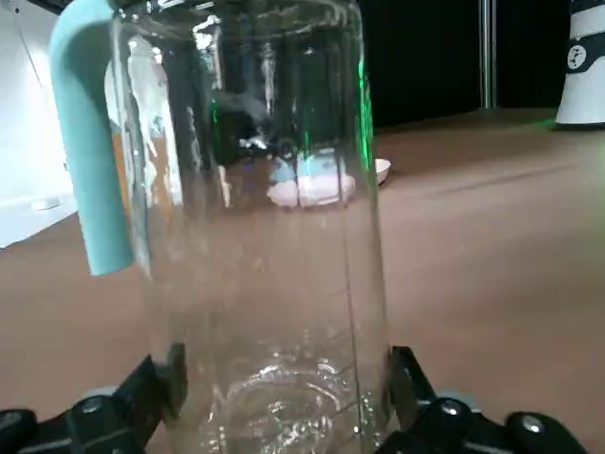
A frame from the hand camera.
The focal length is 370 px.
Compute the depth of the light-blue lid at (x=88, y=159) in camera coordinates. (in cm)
15.9 cm
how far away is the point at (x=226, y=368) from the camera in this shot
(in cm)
12.5 cm
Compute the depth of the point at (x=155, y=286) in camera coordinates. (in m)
0.120 m
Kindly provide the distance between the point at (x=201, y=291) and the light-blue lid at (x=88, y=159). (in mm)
86 mm
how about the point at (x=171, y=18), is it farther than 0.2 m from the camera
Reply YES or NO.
NO
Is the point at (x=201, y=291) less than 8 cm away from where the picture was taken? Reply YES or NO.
NO
